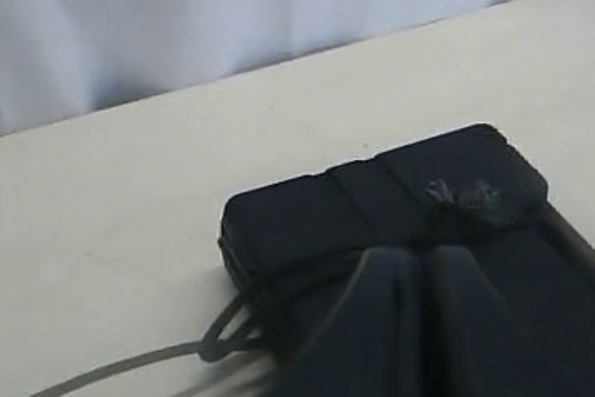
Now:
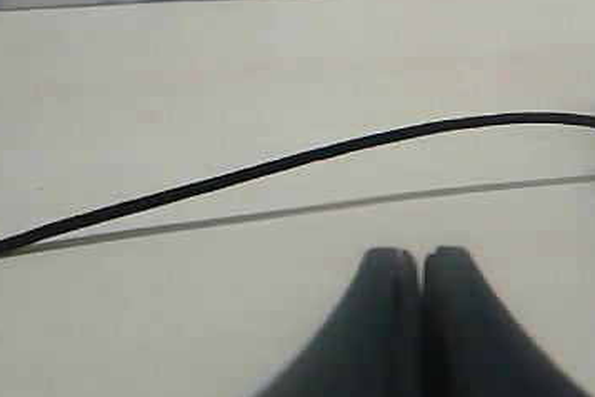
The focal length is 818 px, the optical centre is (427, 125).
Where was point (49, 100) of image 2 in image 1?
out of view
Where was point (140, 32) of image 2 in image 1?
out of view
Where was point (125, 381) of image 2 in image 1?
out of view
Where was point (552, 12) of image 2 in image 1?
[144, 154]
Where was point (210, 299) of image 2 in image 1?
out of view
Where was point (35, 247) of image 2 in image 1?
out of view
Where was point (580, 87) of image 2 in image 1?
[176, 260]
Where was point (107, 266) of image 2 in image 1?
out of view
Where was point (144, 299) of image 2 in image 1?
out of view
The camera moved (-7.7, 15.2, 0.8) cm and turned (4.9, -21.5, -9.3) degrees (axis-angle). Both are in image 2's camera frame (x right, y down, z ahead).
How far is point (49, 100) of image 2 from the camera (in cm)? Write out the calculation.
In image 1: out of view, so can't triangulate
Depth ≈ 52.5 cm
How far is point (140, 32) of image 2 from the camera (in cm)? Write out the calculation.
In image 1: out of view, so can't triangulate
Depth ≈ 60.8 cm
